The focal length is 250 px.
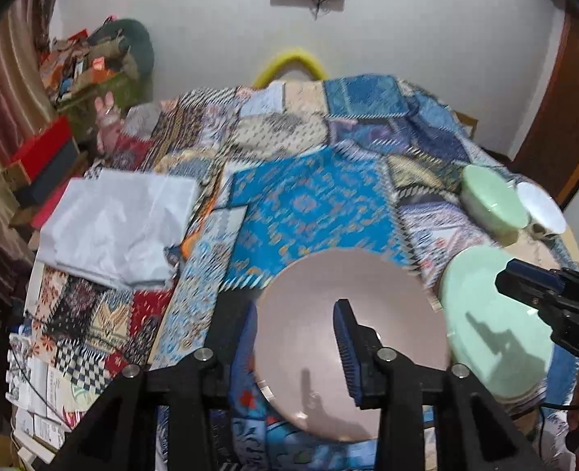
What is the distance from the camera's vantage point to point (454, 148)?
526mm

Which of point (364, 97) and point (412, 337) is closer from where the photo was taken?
point (412, 337)

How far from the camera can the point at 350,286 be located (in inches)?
8.01

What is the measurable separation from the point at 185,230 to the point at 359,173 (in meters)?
0.35

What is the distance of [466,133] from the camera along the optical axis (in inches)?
25.96

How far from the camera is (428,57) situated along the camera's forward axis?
1145 mm

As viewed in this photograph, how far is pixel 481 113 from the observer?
55.30 inches

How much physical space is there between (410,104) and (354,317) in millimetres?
793

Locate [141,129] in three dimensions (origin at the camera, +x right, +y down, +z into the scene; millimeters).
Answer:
(-507, -365, 690)

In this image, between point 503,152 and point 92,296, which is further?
point 503,152

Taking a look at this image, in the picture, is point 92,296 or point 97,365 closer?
point 97,365

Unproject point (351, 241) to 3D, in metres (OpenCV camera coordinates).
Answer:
(0.074, 0.007, 0.292)

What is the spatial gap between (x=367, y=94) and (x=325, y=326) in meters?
0.77

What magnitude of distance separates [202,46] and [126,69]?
18.75 inches

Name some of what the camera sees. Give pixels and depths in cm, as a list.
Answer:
- patchwork cloth (308,208): 32.2 cm
- shallow pink bowl (310,334): 17.6 cm
- pale green plate (494,318): 19.8 cm
- folded white sheet (117,226): 47.0 cm

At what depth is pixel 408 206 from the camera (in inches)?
13.22

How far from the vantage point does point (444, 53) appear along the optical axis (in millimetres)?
1096

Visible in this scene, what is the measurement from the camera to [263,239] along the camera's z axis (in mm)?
278
